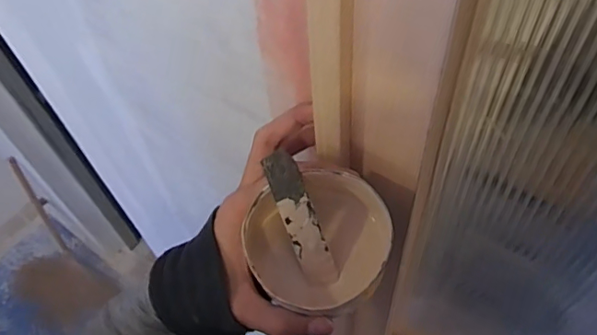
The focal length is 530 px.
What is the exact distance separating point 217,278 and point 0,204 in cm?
264.2

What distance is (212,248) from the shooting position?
0.341 meters

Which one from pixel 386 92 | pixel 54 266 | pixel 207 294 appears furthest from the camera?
pixel 54 266

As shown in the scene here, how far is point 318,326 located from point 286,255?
2.13 inches

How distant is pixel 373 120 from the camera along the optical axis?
314mm

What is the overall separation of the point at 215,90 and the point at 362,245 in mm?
193

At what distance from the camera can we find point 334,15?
0.253 m

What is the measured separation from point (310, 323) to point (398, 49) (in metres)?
0.161

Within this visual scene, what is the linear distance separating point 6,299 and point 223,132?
2.449 m

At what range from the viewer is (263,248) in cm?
34.5

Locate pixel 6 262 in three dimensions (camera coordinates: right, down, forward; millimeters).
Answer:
(-1393, 455, 2530)

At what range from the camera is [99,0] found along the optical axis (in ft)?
1.535

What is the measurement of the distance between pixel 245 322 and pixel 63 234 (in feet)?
7.957

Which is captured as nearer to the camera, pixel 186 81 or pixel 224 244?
pixel 224 244

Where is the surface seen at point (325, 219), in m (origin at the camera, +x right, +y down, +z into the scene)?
(0.018, 0.034, 0.346)

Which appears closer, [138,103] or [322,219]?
[322,219]

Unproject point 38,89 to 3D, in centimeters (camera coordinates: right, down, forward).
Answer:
(-43.9, -13.1, 89.4)

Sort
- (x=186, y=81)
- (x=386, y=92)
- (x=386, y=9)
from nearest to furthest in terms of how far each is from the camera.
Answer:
(x=386, y=9) → (x=386, y=92) → (x=186, y=81)

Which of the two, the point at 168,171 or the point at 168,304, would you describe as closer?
the point at 168,304

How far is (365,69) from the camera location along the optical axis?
0.287 metres

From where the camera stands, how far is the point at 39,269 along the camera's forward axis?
252.7cm

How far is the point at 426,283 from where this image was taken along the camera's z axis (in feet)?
4.588

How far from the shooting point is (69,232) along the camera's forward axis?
8.168 ft
